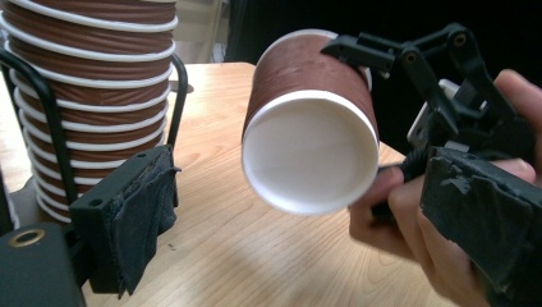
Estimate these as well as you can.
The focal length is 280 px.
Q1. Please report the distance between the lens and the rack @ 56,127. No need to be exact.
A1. 15 centimetres

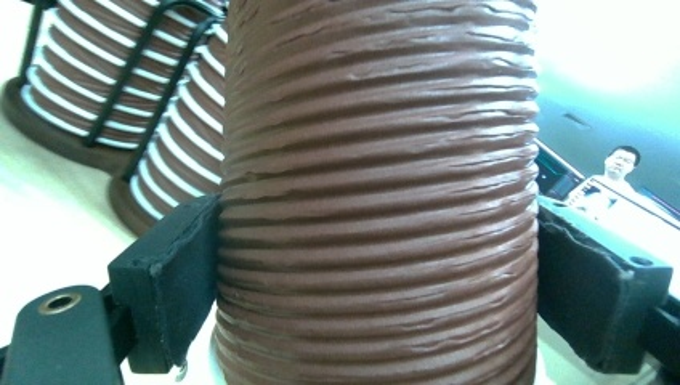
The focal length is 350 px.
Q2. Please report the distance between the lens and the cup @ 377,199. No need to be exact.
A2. 6 centimetres

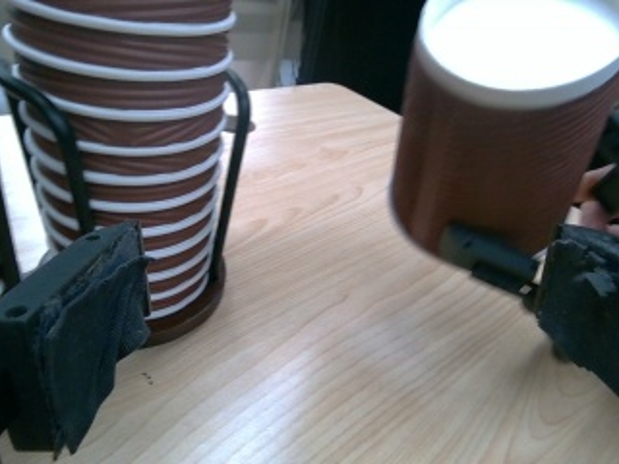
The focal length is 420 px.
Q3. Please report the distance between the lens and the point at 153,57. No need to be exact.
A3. 15 centimetres

